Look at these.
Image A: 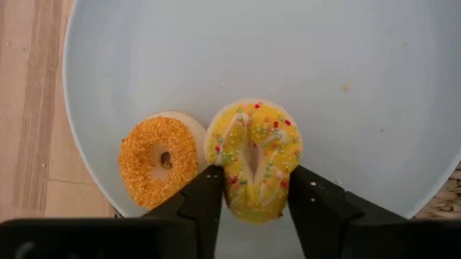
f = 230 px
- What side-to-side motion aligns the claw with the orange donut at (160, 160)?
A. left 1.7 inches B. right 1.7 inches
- A. left 1.7 inches
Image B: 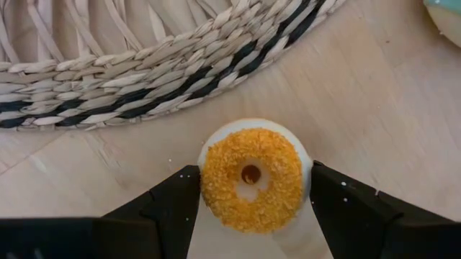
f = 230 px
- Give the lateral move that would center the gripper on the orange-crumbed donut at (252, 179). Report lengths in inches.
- left 0.1 inches
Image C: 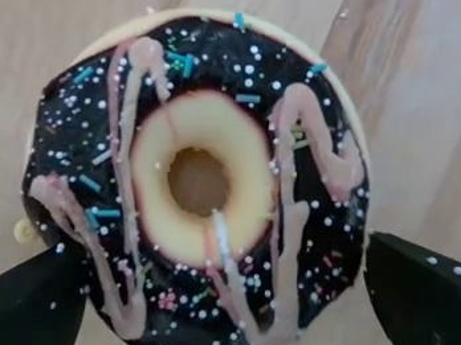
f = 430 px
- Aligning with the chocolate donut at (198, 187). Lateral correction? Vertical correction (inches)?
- left 0.3 inches and up 0.7 inches
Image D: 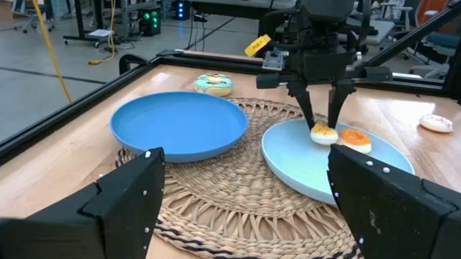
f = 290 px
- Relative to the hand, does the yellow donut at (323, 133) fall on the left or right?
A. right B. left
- A. right
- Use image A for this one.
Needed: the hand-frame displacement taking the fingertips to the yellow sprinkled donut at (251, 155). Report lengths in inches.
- left 0.1 inches, up 0.5 inches and back 0.4 inches
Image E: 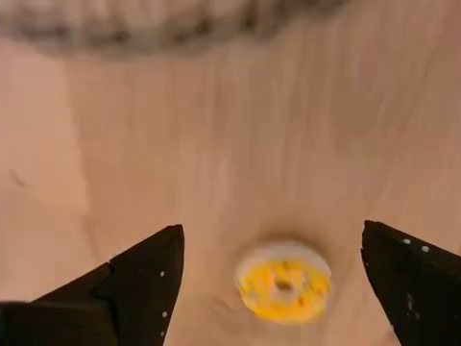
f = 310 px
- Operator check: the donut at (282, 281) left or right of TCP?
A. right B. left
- A. right
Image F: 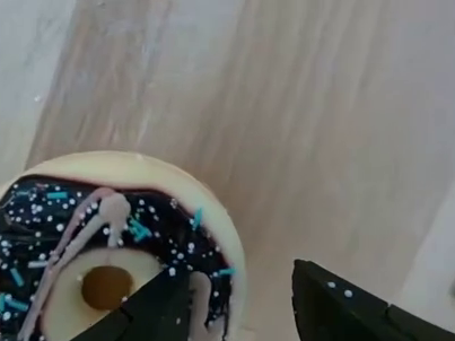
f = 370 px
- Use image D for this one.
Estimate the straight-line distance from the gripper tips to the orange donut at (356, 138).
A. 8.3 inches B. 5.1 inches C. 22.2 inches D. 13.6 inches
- D. 13.6 inches
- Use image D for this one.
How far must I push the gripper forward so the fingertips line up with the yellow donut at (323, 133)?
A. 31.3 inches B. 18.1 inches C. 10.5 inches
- C. 10.5 inches
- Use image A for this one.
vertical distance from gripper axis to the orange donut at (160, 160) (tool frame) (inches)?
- up 0.2 inches
